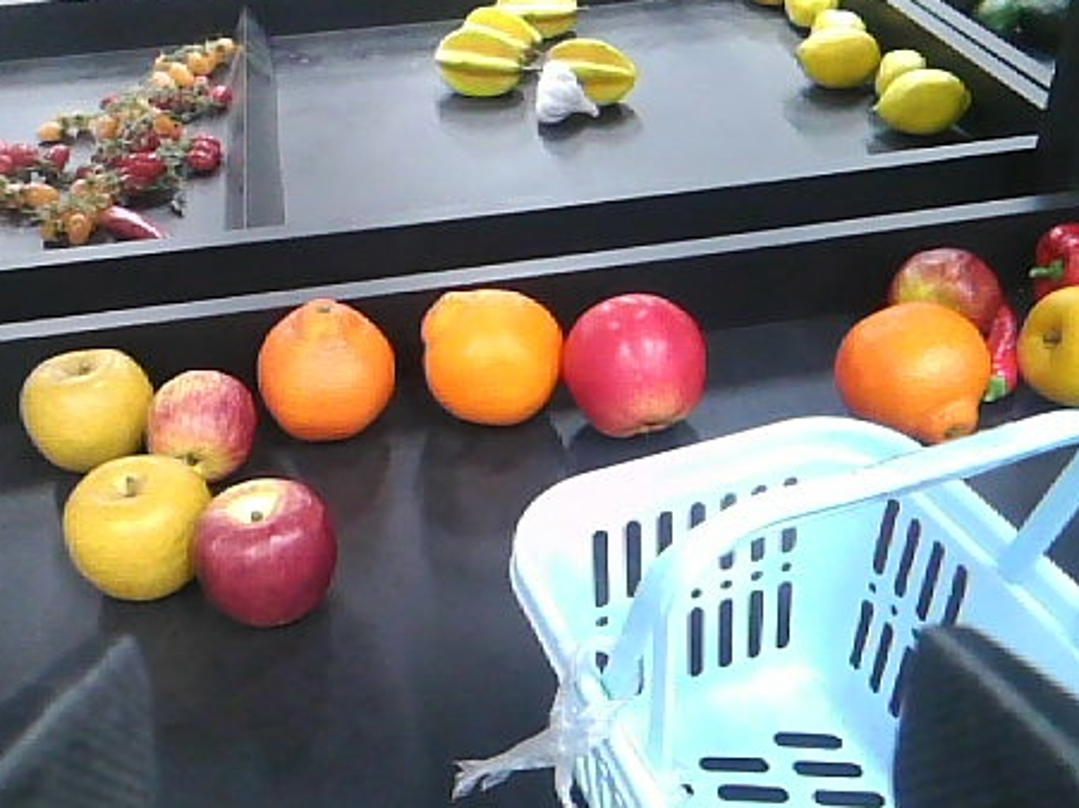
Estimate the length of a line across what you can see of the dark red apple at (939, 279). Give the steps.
Physical size ≈ 7.3 cm
Edge pixels: (900, 268), (1003, 299)
Size in pixels = √((1003 - 900)² + (299 - 268)²) = 108 px
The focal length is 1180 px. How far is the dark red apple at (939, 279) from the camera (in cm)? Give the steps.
Distance from the camera = focal length · physical size / size in pixels = 1180 · 7.3 / 108 = 79.8 cm
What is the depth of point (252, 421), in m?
0.772
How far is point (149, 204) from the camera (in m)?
1.121
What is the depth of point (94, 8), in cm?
143.7
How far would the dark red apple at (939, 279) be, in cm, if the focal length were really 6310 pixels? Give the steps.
Distance from the camera = focal length · physical size / size in pixels = 6310 · 7.3 / 108 = 426.5 cm
